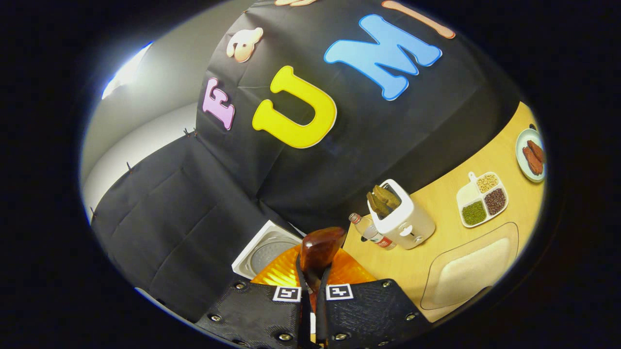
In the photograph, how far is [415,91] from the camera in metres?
0.280

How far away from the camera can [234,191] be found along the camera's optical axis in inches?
28.68

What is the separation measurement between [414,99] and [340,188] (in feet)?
1.420

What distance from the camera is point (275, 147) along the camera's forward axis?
0.575 metres

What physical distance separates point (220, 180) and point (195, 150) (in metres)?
0.249

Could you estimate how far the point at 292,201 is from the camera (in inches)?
26.81

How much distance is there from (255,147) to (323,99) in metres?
0.347

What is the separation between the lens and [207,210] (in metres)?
0.635

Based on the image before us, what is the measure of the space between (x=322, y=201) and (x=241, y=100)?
57.1 centimetres

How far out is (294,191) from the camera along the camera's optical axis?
656 mm

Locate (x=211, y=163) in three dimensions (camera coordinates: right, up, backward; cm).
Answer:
(-53.4, 9.2, -70.8)

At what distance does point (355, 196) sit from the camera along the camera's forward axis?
0.583m

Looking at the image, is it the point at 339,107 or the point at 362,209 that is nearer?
the point at 339,107

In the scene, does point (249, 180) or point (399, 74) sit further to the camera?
point (249, 180)

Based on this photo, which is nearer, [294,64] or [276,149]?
[294,64]

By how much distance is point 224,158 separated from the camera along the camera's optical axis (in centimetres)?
66.3

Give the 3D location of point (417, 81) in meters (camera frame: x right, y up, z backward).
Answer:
(0.281, 0.291, -0.260)

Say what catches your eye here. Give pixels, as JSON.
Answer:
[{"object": "spoon", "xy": [320, 249]}, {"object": "white chopstick holder", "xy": [405, 218]}, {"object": "lid", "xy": [267, 249]}]
